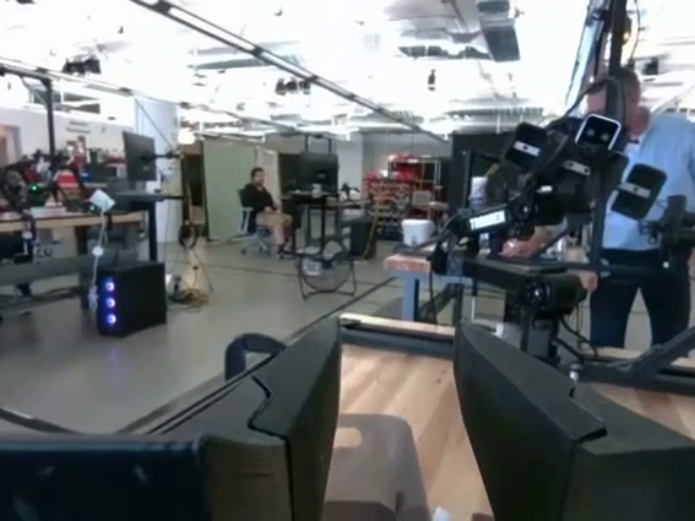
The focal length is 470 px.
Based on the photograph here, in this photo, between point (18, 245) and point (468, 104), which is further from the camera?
point (468, 104)

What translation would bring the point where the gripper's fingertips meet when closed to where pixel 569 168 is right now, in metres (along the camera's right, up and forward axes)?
(0.266, 0.135, 0.469)

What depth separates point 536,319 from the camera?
70.3 centimetres

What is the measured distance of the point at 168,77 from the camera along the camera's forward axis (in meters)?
5.439

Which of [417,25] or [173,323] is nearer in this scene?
[173,323]

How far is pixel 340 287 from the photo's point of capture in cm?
484.0

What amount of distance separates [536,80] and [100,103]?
182.44 inches

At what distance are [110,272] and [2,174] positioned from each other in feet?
3.126

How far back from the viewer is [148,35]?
4887mm

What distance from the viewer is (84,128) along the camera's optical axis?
15.126 feet

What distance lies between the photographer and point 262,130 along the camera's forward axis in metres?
5.587

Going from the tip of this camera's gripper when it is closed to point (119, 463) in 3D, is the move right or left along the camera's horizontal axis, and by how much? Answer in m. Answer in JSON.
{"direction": "left", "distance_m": 0.031}

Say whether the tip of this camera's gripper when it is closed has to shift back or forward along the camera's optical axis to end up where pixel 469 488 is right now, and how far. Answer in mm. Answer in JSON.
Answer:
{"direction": "forward", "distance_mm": 327}

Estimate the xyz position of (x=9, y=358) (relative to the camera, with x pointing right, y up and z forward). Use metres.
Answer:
(-2.074, -0.602, 2.923)

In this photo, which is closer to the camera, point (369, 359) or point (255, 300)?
point (369, 359)

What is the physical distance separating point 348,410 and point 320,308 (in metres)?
3.578

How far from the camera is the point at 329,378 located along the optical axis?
8.3cm

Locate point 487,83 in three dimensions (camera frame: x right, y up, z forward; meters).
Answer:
(1.543, 1.952, 5.111)

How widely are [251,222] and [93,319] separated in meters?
2.194

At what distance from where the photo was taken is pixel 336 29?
4507 millimetres

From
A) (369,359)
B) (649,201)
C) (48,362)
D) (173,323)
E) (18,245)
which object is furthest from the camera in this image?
(173,323)

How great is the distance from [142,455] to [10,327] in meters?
4.219

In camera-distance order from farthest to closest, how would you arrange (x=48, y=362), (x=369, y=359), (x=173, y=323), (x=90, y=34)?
(x=90, y=34) → (x=173, y=323) → (x=48, y=362) → (x=369, y=359)

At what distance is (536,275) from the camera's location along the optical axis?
69.6 centimetres

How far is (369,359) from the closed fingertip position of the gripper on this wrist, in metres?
0.677

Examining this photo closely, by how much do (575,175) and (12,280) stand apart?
347.0cm

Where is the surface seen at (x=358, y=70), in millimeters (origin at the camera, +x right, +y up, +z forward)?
(128, 2138, 5274)
